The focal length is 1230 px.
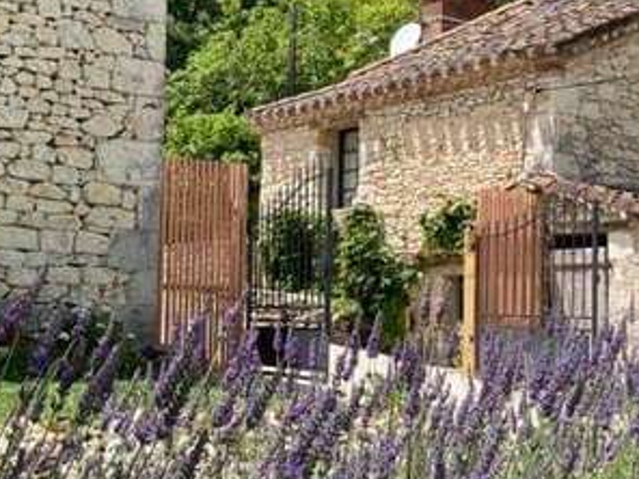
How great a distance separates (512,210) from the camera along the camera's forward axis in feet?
49.0

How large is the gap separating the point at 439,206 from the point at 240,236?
584 centimetres

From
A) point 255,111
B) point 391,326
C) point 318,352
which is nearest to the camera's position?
point 318,352

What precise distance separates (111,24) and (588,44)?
22.4 ft

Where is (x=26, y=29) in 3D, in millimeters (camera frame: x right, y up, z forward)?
(-2805, 2029, 11639)

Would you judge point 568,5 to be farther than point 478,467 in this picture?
Yes

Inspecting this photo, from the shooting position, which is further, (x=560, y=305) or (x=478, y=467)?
(x=560, y=305)

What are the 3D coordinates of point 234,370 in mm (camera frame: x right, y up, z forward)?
(-173, -265, 2492)

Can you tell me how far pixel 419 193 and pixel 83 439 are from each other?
628 inches

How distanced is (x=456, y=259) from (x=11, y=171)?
23.0 ft

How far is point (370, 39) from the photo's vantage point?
3185cm

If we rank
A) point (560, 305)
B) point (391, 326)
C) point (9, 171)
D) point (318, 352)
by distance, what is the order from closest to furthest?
point (318, 352)
point (9, 171)
point (560, 305)
point (391, 326)

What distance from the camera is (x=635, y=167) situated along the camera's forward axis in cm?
1712

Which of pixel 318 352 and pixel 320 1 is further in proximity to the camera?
pixel 320 1

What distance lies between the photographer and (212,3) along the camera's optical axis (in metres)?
38.6

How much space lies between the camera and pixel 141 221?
12226 millimetres

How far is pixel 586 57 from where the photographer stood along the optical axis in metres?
16.4

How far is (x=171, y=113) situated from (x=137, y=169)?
19605 millimetres

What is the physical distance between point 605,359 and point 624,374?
143mm

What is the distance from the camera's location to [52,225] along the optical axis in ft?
38.2

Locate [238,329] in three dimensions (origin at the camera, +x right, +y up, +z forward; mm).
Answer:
(-183, -203, 2783)

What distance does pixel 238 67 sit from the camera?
3164 centimetres

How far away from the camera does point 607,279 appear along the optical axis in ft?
47.4
